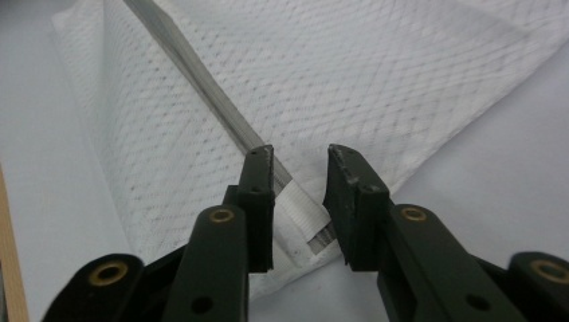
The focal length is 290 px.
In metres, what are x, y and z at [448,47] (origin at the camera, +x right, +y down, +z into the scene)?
(0.081, -0.056, 0.143)

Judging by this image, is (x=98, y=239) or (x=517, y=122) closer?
(x=517, y=122)

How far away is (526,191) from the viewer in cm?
10.8

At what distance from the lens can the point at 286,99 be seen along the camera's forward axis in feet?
0.47

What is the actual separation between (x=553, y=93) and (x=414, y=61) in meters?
0.06

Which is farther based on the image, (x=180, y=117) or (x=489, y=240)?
(x=180, y=117)

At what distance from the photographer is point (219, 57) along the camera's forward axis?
0.547 ft

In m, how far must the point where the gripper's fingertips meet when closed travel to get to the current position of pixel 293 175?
0.007

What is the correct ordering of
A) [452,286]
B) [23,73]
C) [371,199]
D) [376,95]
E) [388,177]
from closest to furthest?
[452,286] < [371,199] < [388,177] < [376,95] < [23,73]

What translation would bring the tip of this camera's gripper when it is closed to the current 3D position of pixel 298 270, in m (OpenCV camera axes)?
(-0.003, 0.036, 0.001)

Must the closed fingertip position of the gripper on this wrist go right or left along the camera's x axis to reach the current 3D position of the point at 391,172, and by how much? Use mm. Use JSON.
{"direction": "right", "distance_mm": 28}

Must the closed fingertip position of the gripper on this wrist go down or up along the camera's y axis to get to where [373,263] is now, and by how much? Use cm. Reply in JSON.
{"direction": "down", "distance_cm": 2.1}

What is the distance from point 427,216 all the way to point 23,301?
0.20 metres

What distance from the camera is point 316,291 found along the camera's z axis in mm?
111

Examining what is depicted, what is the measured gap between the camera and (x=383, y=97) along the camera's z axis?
0.12 meters

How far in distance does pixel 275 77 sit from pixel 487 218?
11.3 centimetres

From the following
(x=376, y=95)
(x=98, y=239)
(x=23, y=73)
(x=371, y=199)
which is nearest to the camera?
(x=371, y=199)

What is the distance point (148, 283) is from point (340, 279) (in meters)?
0.07

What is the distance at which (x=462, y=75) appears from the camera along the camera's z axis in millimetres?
134

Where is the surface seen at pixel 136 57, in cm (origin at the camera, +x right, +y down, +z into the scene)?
(-9.2, -6.5, 18.1)

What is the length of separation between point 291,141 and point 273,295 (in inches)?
2.50

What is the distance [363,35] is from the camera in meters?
0.16

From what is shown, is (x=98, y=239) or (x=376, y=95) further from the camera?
(x=98, y=239)

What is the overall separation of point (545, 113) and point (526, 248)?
5.7 centimetres

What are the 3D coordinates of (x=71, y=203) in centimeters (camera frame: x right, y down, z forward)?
(-12.3, 2.5, 16.8)

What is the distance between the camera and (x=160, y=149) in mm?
150

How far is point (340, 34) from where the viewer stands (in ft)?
0.53
